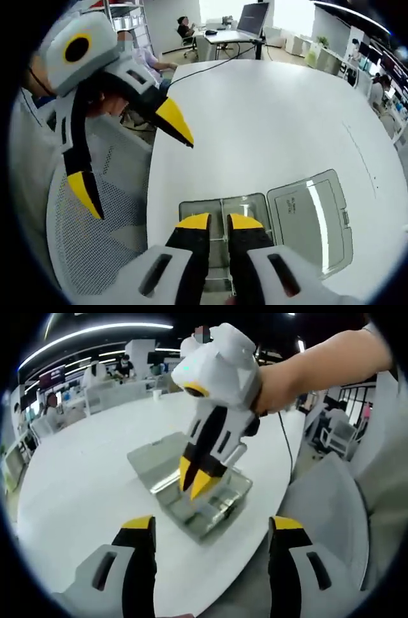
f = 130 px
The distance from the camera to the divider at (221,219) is 7.6 inches.
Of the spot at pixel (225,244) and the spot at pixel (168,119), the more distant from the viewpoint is the spot at pixel (225,244).
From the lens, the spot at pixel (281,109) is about 12.5 inches away.
